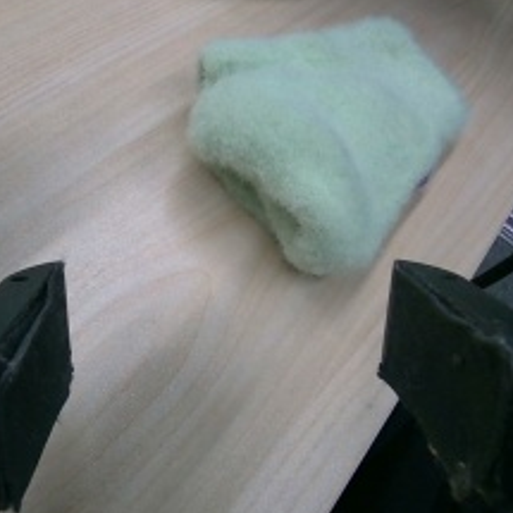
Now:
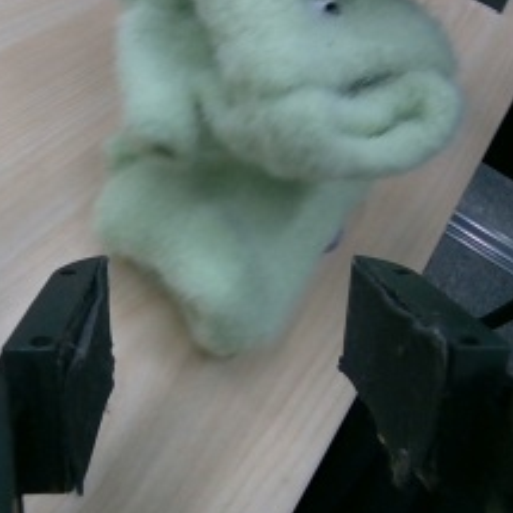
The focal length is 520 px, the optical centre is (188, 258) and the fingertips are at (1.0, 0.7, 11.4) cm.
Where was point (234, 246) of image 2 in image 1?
[342, 161]
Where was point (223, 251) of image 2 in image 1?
[330, 164]
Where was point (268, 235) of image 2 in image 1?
[370, 157]
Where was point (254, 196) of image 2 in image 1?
[359, 117]
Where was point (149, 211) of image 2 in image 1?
[255, 117]
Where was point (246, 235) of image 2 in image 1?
[353, 152]
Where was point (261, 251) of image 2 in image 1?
[364, 172]
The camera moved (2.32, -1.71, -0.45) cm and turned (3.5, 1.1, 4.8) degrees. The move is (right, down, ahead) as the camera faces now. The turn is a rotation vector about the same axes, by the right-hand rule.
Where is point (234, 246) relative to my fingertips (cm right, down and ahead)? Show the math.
Match in image 1: (342, 161)
Lens distortion: small
With the camera's turn undone = (342, 161) rotated by (-3.5, -1.1, -4.8) degrees = (323, 182)
Shift in x = 323 - 234 = 89 px
Pixels from centre = 323 - 188 = 135 px
Depth = (focal length · move right - pixels from centre · move ahead) / shift = (520 · 2.32 - 135 · (-0.45)) / 89 = (1206.4 - (-60.75)) / 89 = 1267.15 / 89 = 14.2 cm
Right of the camera = (x - centre x) · depth / focal length = (234 - 188) · 14.2 / 520 = 1.3 cm
Down from the camera = (y - centre y) · depth / focal length = (246 - 258) · 14.2 / 520 = -0.3 cm
Offset = (right, down, depth) - fingertips = (1.3, -0.3, 14.2) - (1.0, 0.7, 11.4) = (0.3, -1.0, 2.8) cm
Between the fingers? no
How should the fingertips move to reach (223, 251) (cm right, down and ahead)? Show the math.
Match in image 1: (330, 164)
Lens distortion: small
With the camera's turn undone = (330, 164) rotated by (-3.5, -1.1, -4.8) degrees = (311, 186)
Shift in x = 311 - 223 = 88 px
Pixels from centre = 311 - 188 = 123 px
Depth = (focal length · move right - pixels from centre · move ahead) / shift = (520 · 2.32 - 123 · (-0.45)) / 88 = (1206.4 - (-55.35)) / 88 = 1261.75 / 88 = 14.3 cm
Right of the camera = (x - centre x) · depth / focal length = (223 - 188) · 14.3 / 520 = 1.0 cm
Down from the camera = (y - centre y) · depth / focal length = (251 - 258) · 14.3 / 520 = -0.2 cm
Offset = (right, down, depth) - fingertips = (1.0, -0.2, 14.3) - (1.0, 0.7, 11.4) = (0.0, -0.9, 2.9) cm
Between the fingers? no
